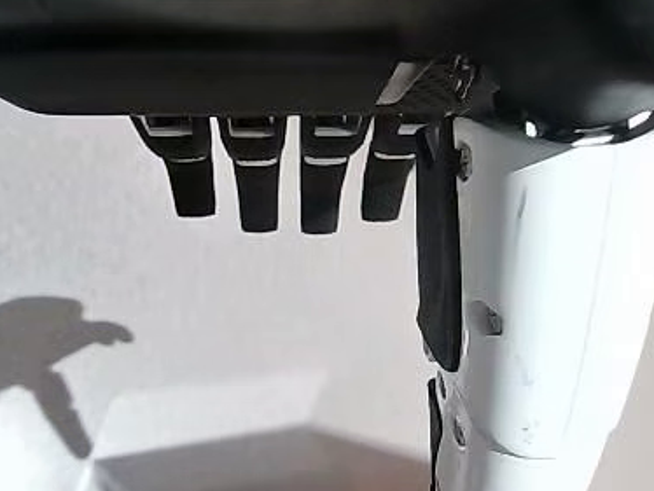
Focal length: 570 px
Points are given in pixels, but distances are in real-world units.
Input: Measure the point at (88, 481) to the point at (196, 369), straight line.
Output: approx. 15.7 centimetres
Input: Based on this photo, what's the distance between the point at (285, 257) and the point at (137, 193)?
Output: approx. 20.3 centimetres
Input: Say the depth of the point at (196, 369).
Output: approx. 62.8 centimetres
Input: The point at (310, 250): more than 49 centimetres from the lens or not? Return a boolean.
Output: true
Input: Depth estimate for the point at (137, 193), please.
Output: approx. 64.3 centimetres
Input: Now determine: the point at (285, 257) or the point at (88, 481), which is farther from the camera?
Output: the point at (285, 257)
Input: Compute the depth of the point at (2, 247) in camera coordinates.
Output: approx. 55.2 centimetres
